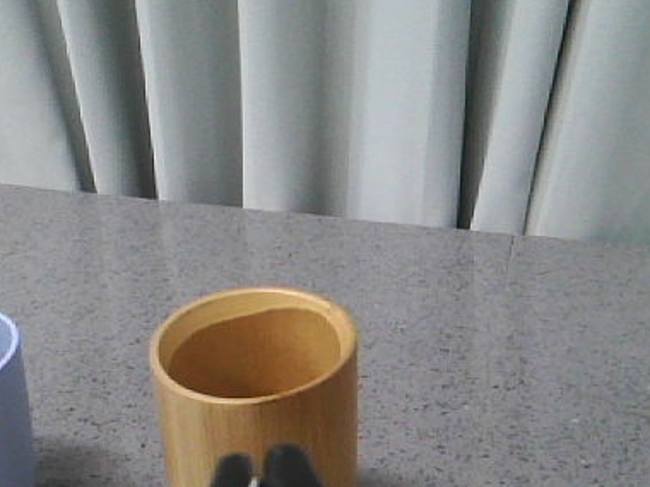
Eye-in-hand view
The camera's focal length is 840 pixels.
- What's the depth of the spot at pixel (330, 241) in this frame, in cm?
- Somewhere near 68.4 cm.
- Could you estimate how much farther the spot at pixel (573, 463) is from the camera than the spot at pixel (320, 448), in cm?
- 14.4 cm behind.
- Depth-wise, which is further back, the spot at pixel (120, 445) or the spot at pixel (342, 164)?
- The spot at pixel (342, 164) sits farther back.
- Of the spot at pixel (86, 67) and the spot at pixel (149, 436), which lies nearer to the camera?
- That's the spot at pixel (149, 436).
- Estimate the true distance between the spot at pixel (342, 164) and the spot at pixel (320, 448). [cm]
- They're about 45.8 cm apart.
